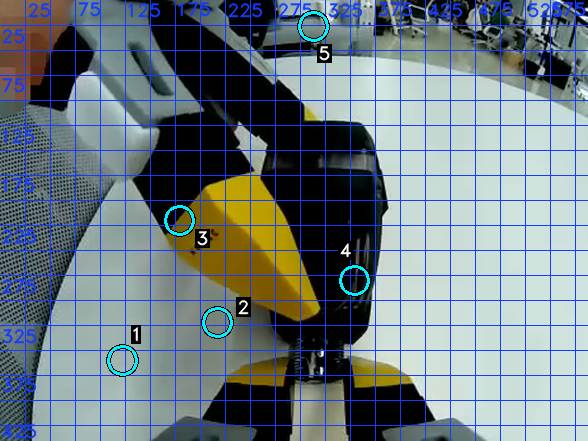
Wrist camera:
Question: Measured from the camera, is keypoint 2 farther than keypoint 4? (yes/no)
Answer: yes

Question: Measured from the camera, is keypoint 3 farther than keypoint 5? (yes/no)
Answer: no

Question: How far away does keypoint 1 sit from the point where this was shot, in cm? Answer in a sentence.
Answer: That's 12.5 cm.

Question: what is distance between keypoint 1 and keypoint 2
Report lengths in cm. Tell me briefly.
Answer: 7.2 cm

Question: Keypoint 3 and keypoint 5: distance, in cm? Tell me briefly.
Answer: Estimated: 101.1 cm.

